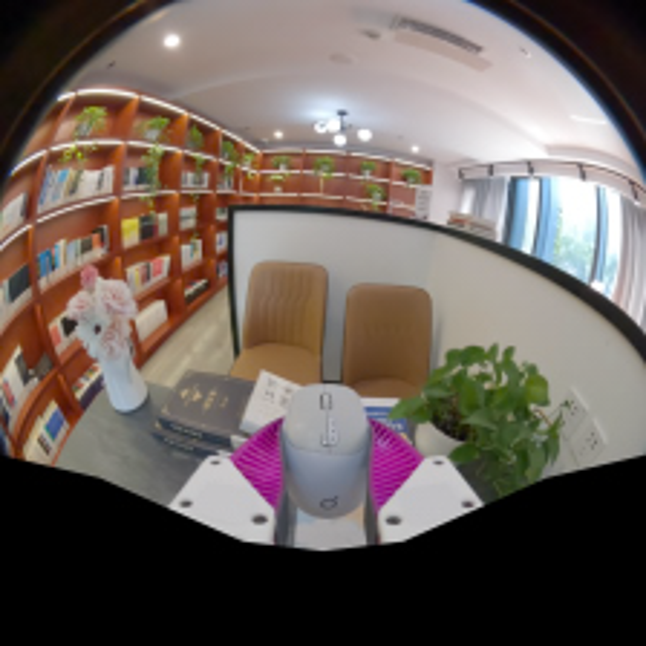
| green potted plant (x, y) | x=491, y=405 |
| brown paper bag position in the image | no brown paper bag visible |
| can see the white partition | yes |
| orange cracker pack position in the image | not visible |
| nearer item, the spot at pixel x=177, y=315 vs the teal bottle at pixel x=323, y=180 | no teal bottle in this image |
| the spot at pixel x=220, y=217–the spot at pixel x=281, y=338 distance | 267 cm |
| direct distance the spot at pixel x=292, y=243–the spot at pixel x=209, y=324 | 166 cm |
